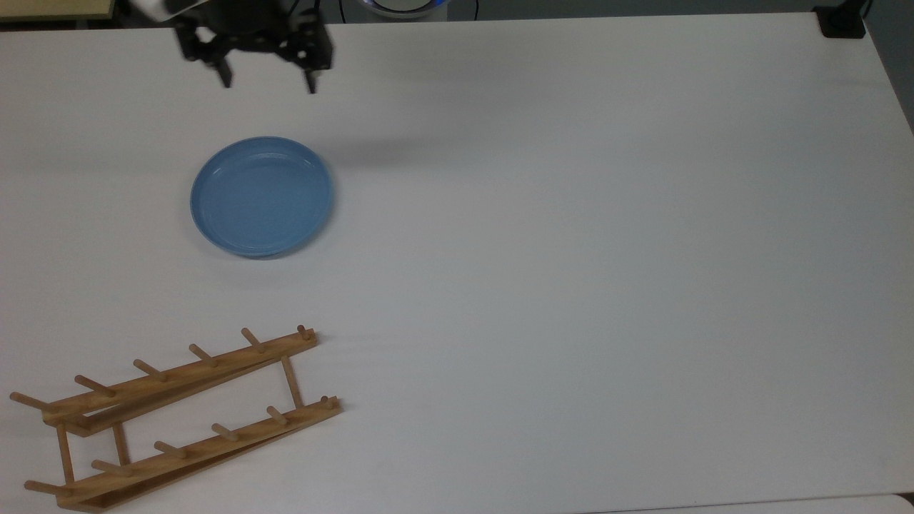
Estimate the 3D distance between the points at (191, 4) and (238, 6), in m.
0.045
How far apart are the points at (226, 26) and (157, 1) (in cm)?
8.2
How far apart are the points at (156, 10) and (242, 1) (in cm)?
7.6
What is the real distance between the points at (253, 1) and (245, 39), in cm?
7.6
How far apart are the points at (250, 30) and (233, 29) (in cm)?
1.6
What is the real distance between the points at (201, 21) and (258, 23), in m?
0.078
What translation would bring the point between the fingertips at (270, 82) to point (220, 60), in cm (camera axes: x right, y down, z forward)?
-3.7, -0.9, -5.0
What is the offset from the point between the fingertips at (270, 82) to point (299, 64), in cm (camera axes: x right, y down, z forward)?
4.5, -0.5, -5.0
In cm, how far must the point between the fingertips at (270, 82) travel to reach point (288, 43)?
7.0
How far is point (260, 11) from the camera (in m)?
0.575
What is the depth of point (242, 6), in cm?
56.0
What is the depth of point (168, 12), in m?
0.515
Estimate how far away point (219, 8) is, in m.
0.558
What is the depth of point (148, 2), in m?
0.503
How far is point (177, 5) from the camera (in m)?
0.517
